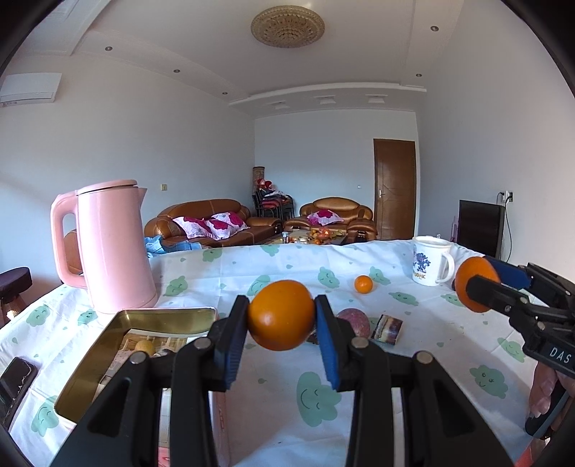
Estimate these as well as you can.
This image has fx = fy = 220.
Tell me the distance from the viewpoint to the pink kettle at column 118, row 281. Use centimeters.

Roughly 28.7 centimeters.

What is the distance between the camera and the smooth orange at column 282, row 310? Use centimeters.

Roughly 10.1 centimeters.

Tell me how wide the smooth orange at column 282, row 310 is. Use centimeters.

Roughly 3.4 centimeters.

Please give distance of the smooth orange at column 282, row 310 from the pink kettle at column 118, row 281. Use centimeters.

Roughly 32.9 centimeters.

